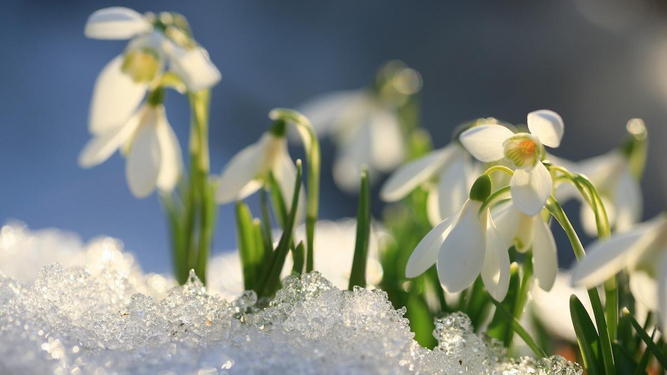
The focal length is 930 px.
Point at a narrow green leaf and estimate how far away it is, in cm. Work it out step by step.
Position in the image: (283, 242)
Edges: (267, 294), (299, 159)
Size in the image = √((299 - 267)² + (294 - 159)²) = 139 px
True size ≈ 4.3 cm
Distance = focal length · true size / size in the image = 930 · 4.3 / 139 = 28.8 cm
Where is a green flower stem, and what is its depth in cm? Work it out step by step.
Position in the image: (199, 185)
Edges: (199, 90), (202, 281)
Size in the image = √((202 - 199)² + (281 - 90)²) = 191 px
True size ≈ 7.0 cm
Distance = focal length · true size / size in the image = 930 · 7.0 / 191 = 34.1 cm
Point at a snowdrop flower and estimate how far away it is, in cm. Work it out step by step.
Position in the image: (142, 61)
Edges: (91, 100), (189, 29)
Size in the image = √((189 - 91)² + (100 - 29)²) = 121 px
True size ≈ 4.1 cm
Distance = focal length · true size / size in the image = 930 · 4.1 / 121 = 31.5 cm
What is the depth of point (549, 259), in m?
0.26
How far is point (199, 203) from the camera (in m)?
0.34
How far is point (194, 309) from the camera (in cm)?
26.2
